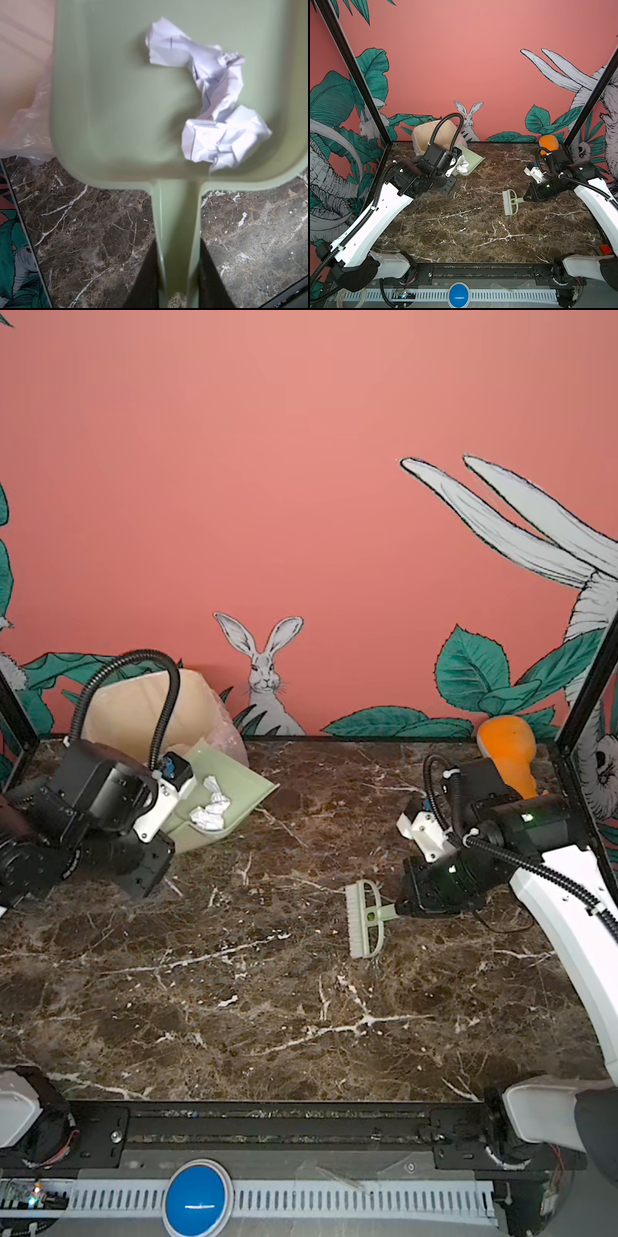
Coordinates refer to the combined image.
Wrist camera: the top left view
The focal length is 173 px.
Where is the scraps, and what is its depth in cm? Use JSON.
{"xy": [216, 107], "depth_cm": 9.2}
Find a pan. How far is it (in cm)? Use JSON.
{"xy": [123, 107], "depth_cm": 10.6}
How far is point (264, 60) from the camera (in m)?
0.10
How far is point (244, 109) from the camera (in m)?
0.09
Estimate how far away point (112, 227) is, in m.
0.41
